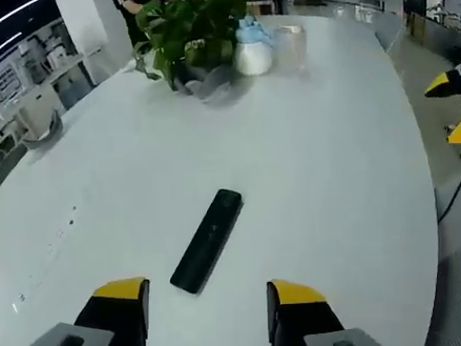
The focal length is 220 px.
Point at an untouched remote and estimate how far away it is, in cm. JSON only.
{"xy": [207, 240], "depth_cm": 27.3}
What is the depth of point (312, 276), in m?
0.217
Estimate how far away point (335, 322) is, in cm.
6.7
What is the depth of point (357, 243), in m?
0.223
